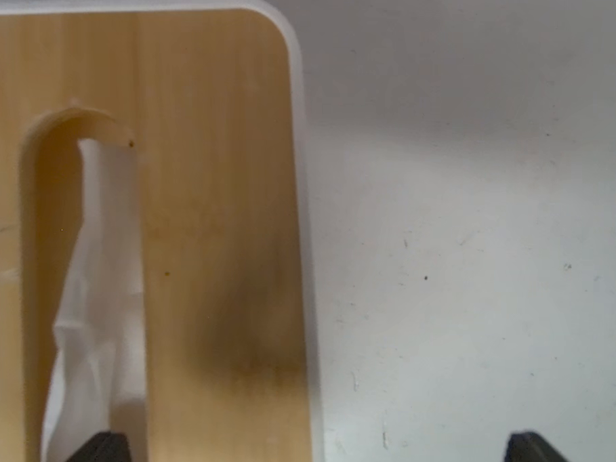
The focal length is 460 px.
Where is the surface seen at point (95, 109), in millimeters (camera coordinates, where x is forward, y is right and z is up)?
(116, -55, 29)

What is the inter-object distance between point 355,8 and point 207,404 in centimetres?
17.3

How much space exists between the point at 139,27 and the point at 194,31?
1.4 centimetres

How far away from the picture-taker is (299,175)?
12.0cm

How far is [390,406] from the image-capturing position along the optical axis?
0.760ft

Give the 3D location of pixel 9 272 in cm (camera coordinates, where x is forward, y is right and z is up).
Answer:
(11.5, -7.4, -0.9)

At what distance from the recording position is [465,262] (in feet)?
0.748

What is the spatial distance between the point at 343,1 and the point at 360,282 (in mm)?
125

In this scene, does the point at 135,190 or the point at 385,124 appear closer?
the point at 135,190

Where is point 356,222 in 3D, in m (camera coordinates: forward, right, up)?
(0.220, 0.023, 0.004)

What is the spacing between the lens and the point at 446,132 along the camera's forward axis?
22.0cm

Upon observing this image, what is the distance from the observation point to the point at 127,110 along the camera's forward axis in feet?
0.381

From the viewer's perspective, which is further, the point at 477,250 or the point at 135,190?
the point at 477,250

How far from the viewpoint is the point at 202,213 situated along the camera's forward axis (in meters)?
0.118

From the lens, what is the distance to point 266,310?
119 mm

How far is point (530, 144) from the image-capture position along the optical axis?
225 millimetres

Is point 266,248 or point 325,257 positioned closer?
point 266,248

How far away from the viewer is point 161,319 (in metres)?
0.117

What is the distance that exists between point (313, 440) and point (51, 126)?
0.102m

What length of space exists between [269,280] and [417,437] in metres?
0.157

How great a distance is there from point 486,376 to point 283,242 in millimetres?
164
